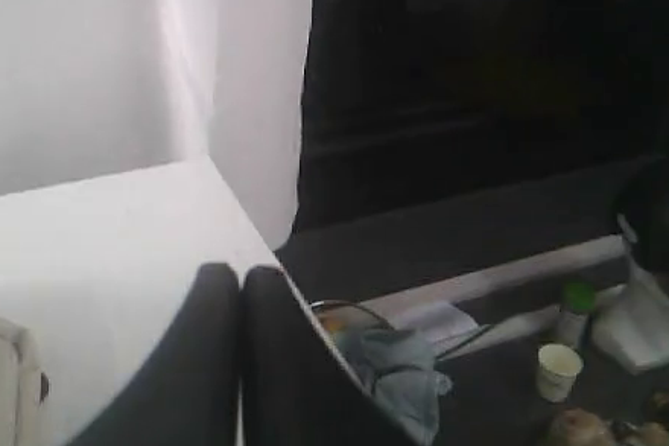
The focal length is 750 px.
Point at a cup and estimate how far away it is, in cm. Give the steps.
Pixel: (561, 366)
Opposite edges: (543, 396), (567, 347)
Apparent size = √((567 - 543)² + (396 - 347)²) = 55 px
Real size ≈ 9.8 cm
Depth = focal length · real size / apparent size = 750 · 9.8 / 55 = 133.6 cm
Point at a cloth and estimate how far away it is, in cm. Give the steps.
Pixel: (393, 363)
Opposite edges: (368, 328), (438, 418)
Apparent size = √((438 - 368)² + (418 - 328)²) = 114 px
Real size ≈ 20.0 cm
Depth = focal length · real size / apparent size = 750 · 20.0 / 114 = 131.6 cm
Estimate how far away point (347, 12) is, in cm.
208.3
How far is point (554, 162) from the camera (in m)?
2.10
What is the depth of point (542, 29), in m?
2.41
